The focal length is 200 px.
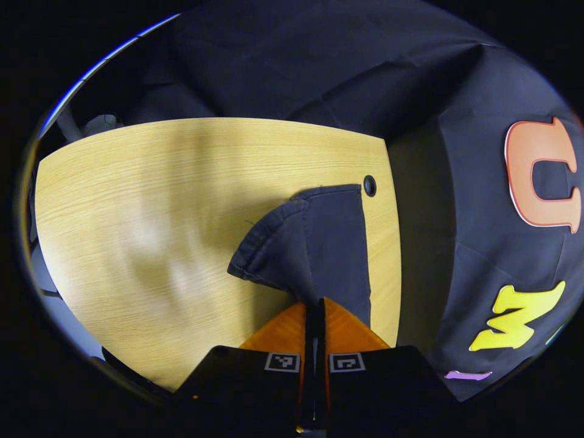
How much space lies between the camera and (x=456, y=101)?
0.260 m

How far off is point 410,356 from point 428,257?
0.519m

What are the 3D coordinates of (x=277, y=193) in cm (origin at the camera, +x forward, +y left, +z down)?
(27.0, 2.0, -4.0)

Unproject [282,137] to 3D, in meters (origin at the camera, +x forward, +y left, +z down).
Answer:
(0.274, 0.018, -0.140)

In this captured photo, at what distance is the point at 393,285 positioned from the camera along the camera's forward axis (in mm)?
509

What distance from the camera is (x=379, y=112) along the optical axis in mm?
464

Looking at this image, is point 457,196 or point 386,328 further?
point 386,328

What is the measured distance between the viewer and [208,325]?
7.83 inches

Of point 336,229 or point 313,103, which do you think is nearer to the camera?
point 336,229

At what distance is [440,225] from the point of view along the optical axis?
1.289 feet

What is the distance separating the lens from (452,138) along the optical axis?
30.5 cm

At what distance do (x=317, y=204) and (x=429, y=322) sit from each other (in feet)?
1.947

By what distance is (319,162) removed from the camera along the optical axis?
1.046ft

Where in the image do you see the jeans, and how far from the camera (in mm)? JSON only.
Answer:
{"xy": [312, 243], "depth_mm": 299}

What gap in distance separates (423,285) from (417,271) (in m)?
0.059

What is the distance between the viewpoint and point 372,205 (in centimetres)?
42.2

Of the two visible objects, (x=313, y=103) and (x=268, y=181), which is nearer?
(x=268, y=181)

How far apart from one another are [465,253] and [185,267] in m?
0.579

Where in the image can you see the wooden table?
[132, 201]
